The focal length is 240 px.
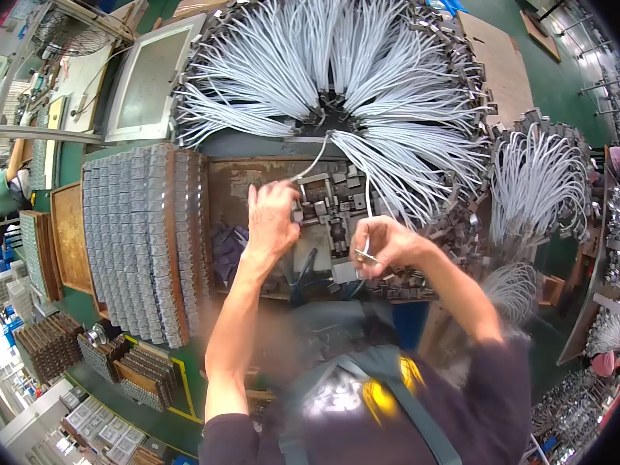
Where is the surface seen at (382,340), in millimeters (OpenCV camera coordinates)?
(131, 192, 380)

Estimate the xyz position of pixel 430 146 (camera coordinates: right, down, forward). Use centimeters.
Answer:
(28.3, -19.9, 47.9)

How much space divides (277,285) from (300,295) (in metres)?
0.094

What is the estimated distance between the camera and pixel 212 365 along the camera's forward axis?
0.314 m

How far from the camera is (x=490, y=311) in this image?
0.318 m

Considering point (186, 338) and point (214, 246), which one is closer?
point (186, 338)

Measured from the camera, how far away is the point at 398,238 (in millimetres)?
334

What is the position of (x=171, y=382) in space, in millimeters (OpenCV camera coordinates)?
(-1205, 1344, 1548)

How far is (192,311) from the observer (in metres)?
0.542

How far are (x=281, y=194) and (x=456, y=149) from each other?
16.80 inches

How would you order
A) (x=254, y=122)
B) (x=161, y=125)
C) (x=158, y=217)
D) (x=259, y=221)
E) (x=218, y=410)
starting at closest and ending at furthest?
1. (x=218, y=410)
2. (x=259, y=221)
3. (x=158, y=217)
4. (x=254, y=122)
5. (x=161, y=125)

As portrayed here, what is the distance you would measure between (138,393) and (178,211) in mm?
2125

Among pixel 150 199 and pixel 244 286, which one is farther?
pixel 150 199

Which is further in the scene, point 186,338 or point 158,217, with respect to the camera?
point 186,338

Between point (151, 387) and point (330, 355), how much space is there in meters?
1.994

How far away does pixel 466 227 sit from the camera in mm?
581

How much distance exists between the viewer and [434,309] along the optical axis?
0.754 metres

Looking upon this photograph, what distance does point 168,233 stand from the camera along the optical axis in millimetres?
455

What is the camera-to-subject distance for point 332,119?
633mm

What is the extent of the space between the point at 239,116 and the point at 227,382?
54.8 centimetres

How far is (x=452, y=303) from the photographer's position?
1.165ft

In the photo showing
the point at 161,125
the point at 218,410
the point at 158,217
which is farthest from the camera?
the point at 161,125

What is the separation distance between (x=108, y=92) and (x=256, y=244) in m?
1.098
